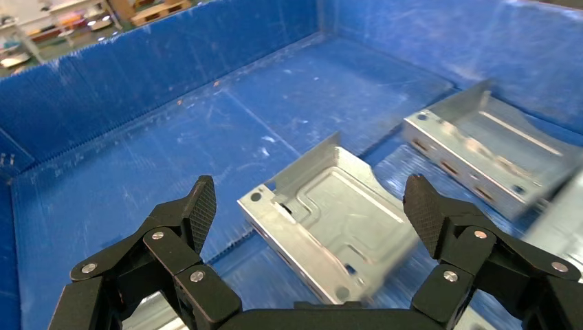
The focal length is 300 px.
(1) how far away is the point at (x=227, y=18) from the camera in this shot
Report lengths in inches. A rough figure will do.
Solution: 14 in.
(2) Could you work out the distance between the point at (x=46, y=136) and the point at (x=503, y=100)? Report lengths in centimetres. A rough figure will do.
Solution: 47 cm.
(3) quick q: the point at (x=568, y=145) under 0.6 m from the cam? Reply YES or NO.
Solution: YES.
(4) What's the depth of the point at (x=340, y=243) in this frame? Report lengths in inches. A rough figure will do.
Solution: 8 in.
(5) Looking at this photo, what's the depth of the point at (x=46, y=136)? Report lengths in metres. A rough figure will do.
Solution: 0.31 m.
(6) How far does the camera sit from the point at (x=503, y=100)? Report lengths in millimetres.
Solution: 297 mm.
